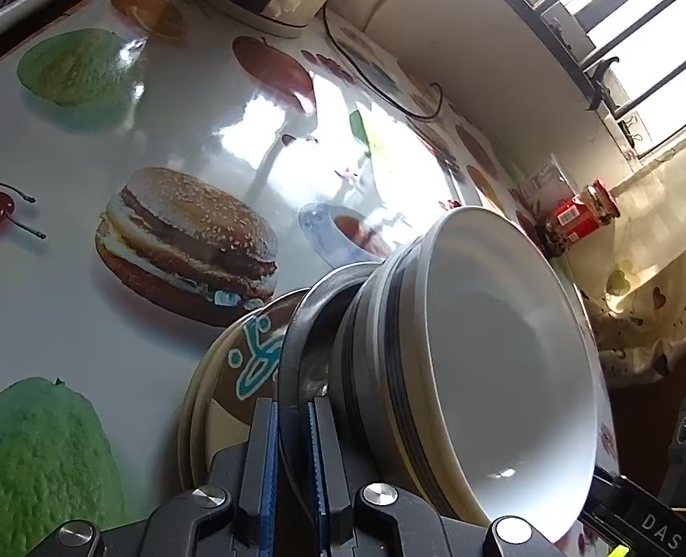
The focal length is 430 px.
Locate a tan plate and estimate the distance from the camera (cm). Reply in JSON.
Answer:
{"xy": [220, 379], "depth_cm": 14.0}

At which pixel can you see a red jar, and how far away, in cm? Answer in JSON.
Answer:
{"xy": [581, 213], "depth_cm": 55.5}

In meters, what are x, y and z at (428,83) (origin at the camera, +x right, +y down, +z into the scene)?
(0.145, -0.314, 0.641)

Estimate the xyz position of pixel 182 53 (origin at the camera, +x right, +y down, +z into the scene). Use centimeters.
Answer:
(-11.2, -16.6, 26.8)

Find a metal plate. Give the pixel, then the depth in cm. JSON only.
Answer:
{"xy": [302, 342], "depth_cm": 12.9}

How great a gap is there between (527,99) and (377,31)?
0.945 ft

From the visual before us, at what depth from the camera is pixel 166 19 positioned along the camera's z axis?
280 mm

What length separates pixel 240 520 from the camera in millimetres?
69

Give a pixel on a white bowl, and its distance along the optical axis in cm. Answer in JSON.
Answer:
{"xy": [494, 371], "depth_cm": 14.7}

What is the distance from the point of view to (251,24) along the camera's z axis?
0.355m

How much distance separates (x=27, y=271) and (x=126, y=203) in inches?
2.40

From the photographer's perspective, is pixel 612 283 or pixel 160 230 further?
pixel 612 283

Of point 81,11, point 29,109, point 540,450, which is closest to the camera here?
point 540,450

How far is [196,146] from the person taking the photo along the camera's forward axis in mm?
232

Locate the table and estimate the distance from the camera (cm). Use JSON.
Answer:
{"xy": [66, 168], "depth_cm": 17.0}

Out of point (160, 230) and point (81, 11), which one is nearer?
point (160, 230)

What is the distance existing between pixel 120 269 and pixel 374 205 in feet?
0.668

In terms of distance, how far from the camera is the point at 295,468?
109 mm

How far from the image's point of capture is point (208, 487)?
0.074 meters

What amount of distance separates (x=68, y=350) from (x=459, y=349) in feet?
0.467

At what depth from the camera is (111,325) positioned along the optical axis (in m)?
0.154

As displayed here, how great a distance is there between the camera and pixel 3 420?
0.108 meters
